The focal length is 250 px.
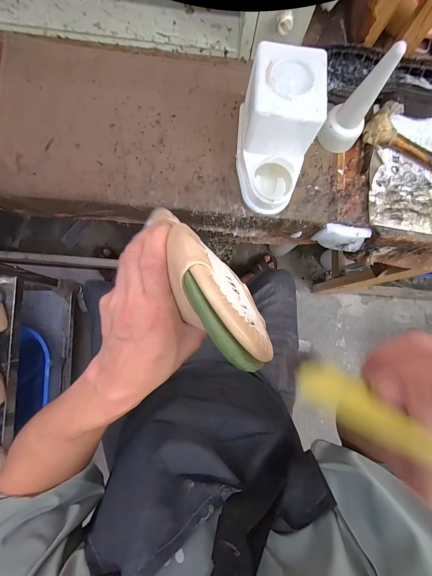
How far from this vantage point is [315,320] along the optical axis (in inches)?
43.73

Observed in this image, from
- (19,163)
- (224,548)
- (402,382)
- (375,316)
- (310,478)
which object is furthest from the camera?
(375,316)

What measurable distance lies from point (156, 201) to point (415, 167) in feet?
1.56

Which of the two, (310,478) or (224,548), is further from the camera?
(310,478)

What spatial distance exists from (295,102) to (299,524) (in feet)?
1.48

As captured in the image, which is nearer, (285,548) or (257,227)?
(285,548)

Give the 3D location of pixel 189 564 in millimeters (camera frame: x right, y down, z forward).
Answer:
(-19, 197, 176)

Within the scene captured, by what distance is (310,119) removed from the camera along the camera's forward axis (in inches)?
13.11

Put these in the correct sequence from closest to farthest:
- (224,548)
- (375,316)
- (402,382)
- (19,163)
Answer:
(402,382) < (224,548) < (19,163) < (375,316)

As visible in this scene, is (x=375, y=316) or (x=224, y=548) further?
(x=375, y=316)

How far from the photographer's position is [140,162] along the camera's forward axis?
1.385 feet

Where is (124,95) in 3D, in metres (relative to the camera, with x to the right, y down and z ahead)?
(-0.161, -0.337, 0.433)

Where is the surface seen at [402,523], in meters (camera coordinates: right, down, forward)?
(0.147, 0.186, 0.195)

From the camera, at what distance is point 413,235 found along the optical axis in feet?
1.43

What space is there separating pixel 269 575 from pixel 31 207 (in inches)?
22.42

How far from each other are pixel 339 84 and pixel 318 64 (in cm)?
14.1

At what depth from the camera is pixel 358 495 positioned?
0.22m

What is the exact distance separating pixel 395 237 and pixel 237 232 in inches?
11.07

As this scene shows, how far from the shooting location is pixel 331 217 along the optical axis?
17.16 inches

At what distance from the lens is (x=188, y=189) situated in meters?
0.42

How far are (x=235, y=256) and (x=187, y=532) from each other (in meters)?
0.99

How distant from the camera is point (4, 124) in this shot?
40.9 cm

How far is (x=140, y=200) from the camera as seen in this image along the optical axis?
1.358 ft
